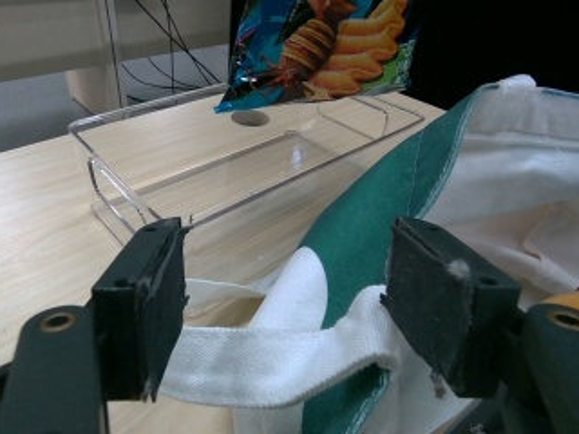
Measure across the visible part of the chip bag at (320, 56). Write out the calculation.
True size ~ 13.1 cm
Opposite edges: (232, 56), (409, 56)
Apparent size = 409 - 232 = 177 px
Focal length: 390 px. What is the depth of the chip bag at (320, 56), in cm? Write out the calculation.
Depth = focal length * true size / apparent size = 390 * 13.1 / 177 = 28.9 cm
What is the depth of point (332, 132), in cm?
48.3
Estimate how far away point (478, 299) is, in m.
0.067
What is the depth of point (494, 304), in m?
0.067
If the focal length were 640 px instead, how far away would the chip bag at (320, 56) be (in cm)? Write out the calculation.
Depth = focal length * true size / apparent size = 640 * 13.1 / 177 = 47.4 cm
